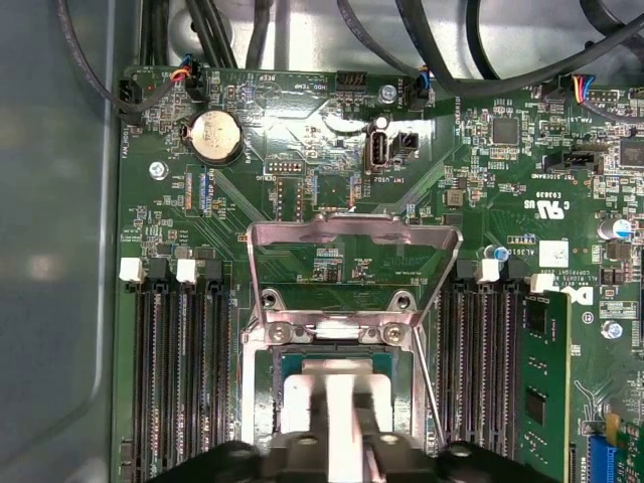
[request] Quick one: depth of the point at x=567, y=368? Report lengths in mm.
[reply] 137
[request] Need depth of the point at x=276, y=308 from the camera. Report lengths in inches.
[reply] 6.4
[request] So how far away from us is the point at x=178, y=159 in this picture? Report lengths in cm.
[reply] 16.4
